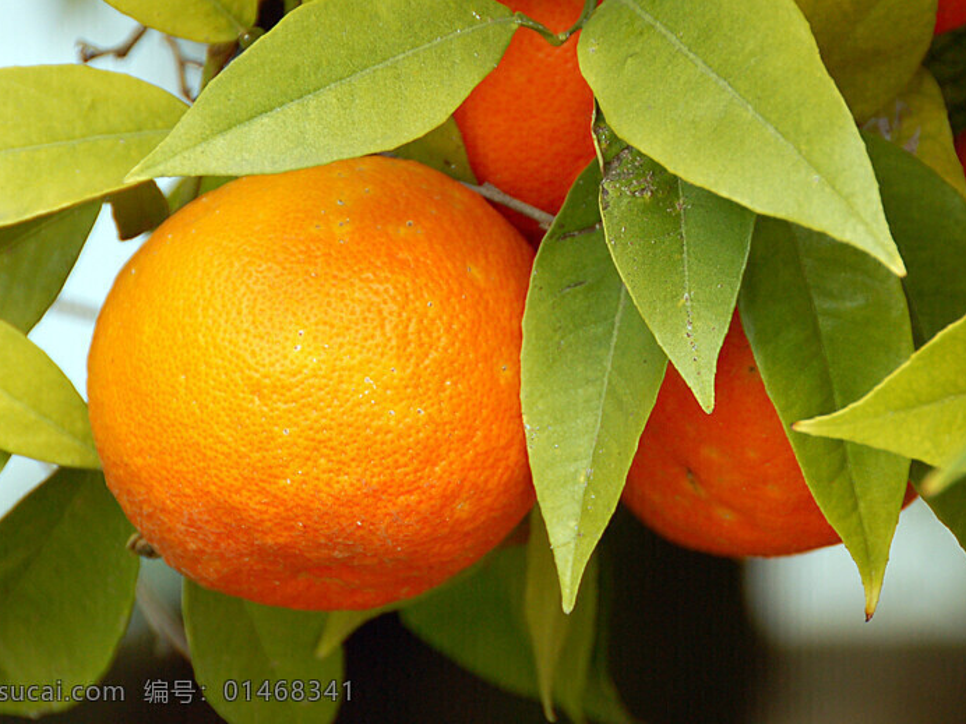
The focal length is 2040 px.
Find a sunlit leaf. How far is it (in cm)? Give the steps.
Position in the image: (339, 80)
Endpoints: (131, 173), (511, 13)
Span in pixels = sqrt((511 - 131)^2 + (173 - 13)^2) = 412 px
Actual span: about 6.0 cm
Depth = focal length * actual span / span in pixels = 2040 * 6.0 / 412 = 29.7 cm
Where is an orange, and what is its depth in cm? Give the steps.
Position in the image: (318, 385)
Endpoints: (184, 572), (458, 184)
Span in pixels = sqrt((458 - 184)^2 + (572 - 184)^2) = 475 px
Actual span: about 7.6 cm
Depth = focal length * actual span / span in pixels = 2040 * 7.6 / 475 = 32.6 cm
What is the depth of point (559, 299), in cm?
32.1
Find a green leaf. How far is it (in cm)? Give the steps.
Position in the image: (582, 381)
Endpoints: (573, 606), (582, 170)
Span in pixels = sqrt((582 - 573)^2 + (606 - 170)^2) = 436 px
Actual span: about 6.7 cm
Depth = focal length * actual span / span in pixels = 2040 * 6.7 / 436 = 31.3 cm
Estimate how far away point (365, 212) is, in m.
0.333
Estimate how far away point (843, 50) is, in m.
0.330
